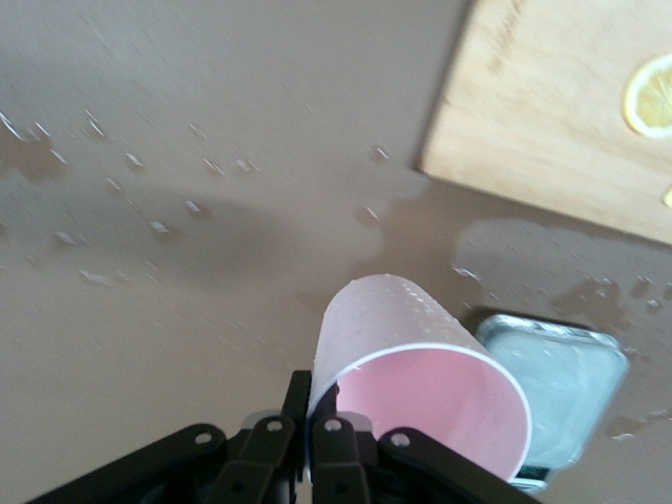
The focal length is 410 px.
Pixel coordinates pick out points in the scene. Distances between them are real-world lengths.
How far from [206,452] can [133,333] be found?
0.988ft

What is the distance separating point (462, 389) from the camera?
171mm

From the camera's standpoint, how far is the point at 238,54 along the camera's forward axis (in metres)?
0.29

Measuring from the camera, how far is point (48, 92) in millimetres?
292

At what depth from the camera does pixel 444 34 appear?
30.1cm

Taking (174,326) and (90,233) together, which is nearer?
(90,233)

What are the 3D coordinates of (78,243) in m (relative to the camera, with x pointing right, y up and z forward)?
(-0.215, 0.011, 0.332)

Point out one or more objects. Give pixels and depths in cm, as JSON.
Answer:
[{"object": "grey scale", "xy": [562, 394], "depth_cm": 37.6}, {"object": "cup", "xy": [420, 394], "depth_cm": 19.0}]

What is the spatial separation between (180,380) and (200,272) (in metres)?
0.12

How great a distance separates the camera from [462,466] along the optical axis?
0.10 metres

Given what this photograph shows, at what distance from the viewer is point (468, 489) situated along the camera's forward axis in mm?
90

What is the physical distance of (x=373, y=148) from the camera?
32.6 cm

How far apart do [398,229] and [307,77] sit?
0.14 metres

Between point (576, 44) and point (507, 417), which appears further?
point (576, 44)

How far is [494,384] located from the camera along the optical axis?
0.14 m

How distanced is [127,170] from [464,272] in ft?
0.97

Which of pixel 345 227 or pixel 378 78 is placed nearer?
pixel 378 78

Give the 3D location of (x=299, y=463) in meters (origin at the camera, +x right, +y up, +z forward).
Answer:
(-0.012, -0.065, 0.127)
